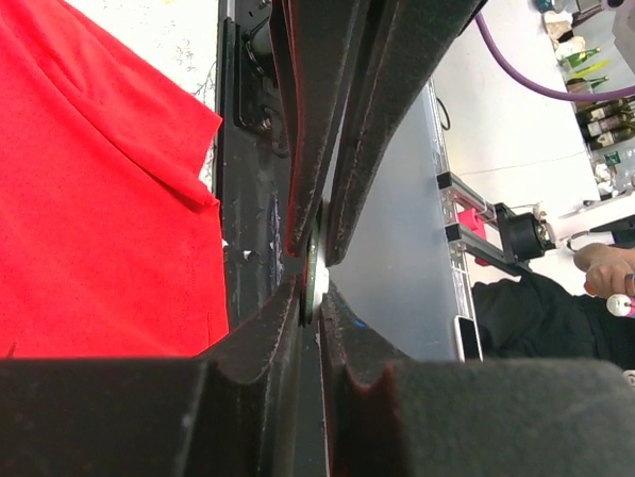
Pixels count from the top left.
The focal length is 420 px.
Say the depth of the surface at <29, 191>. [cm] Around 24.6 centimeters.
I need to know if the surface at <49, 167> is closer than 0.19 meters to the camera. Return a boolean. False
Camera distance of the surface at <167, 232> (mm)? Around 309 millimeters.
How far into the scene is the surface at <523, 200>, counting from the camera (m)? Around 2.041 meters.
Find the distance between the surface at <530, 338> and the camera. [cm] Around 96.5 centimeters.
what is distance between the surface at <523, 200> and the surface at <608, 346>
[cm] Around 121.1 centimeters.
